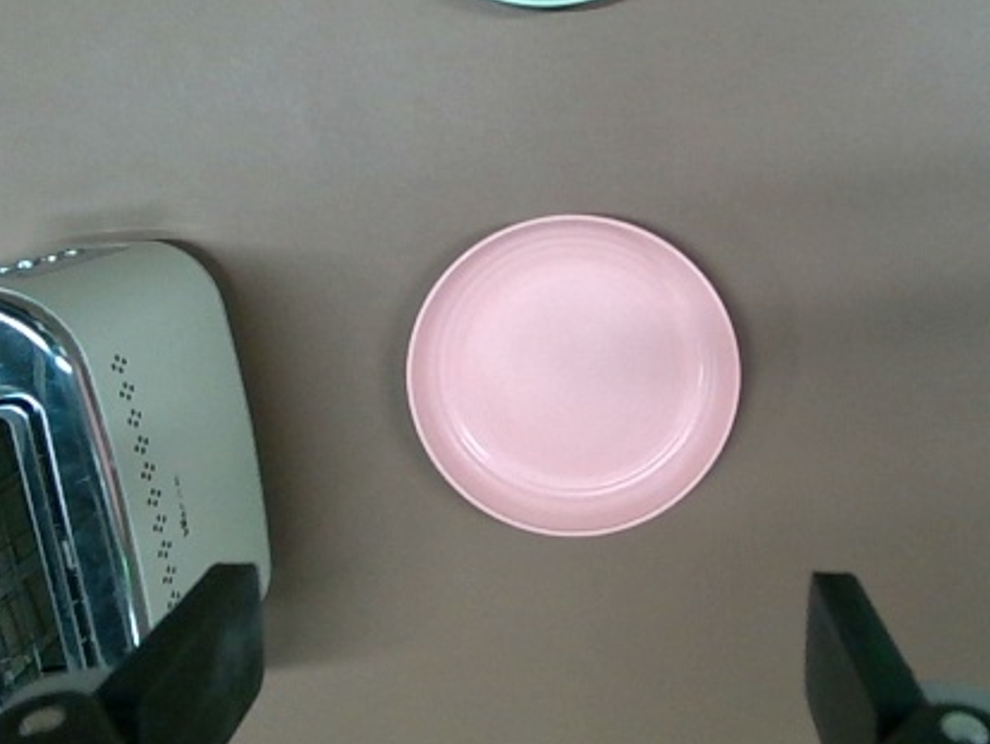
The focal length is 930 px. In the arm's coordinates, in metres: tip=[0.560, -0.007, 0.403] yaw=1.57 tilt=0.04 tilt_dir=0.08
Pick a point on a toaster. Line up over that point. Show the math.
Toaster: at (53, 403)
Where the gripper would land: (577, 292)
Offset right in the picture ≈ -0.221 m
Offset up in the picture ≈ -0.018 m
Picture right, in the arm's axes = (cos(yaw), sin(yaw)) = (cos(1.57), sin(1.57)) = (0.001, 1.000)
Picture up, in the arm's axes = (-sin(yaw), cos(yaw)) = (-1.000, 0.001)
Move = offset right × picture right + offset up × picture up = -0.221 × (0.001, 1.000) + (-0.018) × (-1.000, 0.001) = (0.018, -0.221) m
Target = tip + move = (0.560, -0.007) + (0.018, -0.221) = (0.578, -0.228) m
Distance to move = √(0.018² + (-0.221)²) = 0.222 m
Lined up to begin with (within 0.02 m)? 0.222 ≥ 0.02, so no
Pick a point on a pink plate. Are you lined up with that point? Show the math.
Pink plate: at (575, 374)
Where the gripper would land: (577, 292)
Offset right in the picture ≈ -0.002 m
Offset up in the picture ≈ -0.051 m
Picture right, in the arm's axes = (cos(yaw), sin(yaw)) = (cos(1.57), sin(1.57)) = (0.001, 1.000)
Picture up, in the arm's axes = (-sin(yaw), cos(yaw)) = (-1.000, 0.001)
Move = offset right × picture right + offset up × picture up = -0.002 × (0.001, 1.000) + (-0.051) × (-1.000, 0.001) = (0.051, -0.002) m
Target = tip + move = (0.560, -0.007) + (0.051, -0.002) = (0.611, -0.009) m
Distance to move = √(0.051² + (-0.002)²) = 0.051 m
Lined up (within 0.02 m)? 0.051 ≥ 0.02, so no
